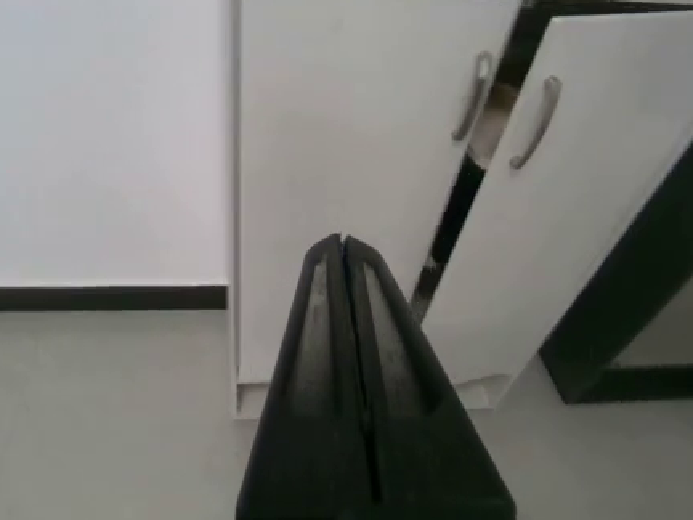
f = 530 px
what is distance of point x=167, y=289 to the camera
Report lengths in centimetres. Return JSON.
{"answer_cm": 113.9}
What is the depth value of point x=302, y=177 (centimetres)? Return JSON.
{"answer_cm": 61.9}
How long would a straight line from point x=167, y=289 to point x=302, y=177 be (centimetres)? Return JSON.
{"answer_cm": 64.8}
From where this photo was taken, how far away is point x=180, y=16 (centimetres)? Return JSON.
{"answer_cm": 75.9}
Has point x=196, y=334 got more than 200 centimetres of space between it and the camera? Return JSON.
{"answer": false}
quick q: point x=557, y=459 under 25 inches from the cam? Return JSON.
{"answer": false}
